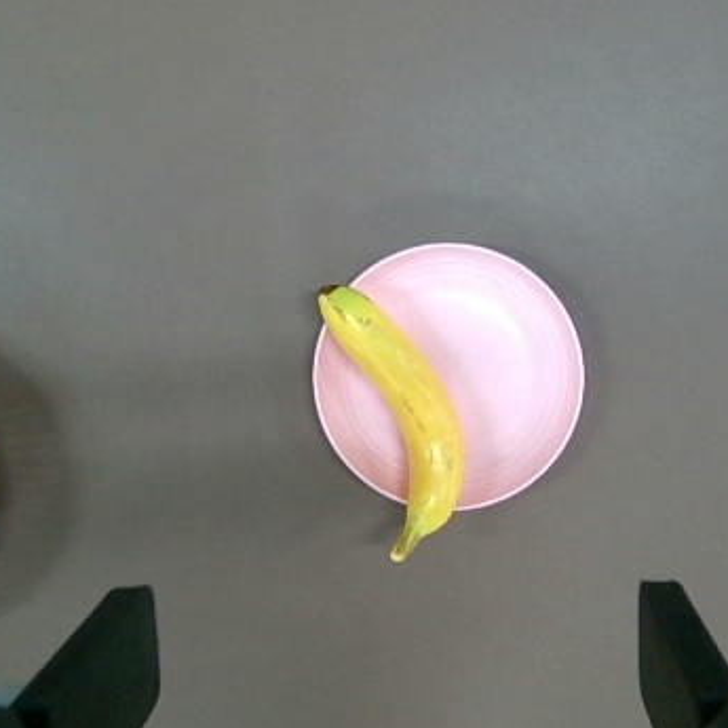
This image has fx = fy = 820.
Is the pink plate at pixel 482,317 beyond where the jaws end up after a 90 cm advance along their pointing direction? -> no
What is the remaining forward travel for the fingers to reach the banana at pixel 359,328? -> roughly 39.9 cm
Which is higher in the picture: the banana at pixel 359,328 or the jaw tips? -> the banana at pixel 359,328
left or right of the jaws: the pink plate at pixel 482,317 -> right
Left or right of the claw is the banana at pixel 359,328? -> left
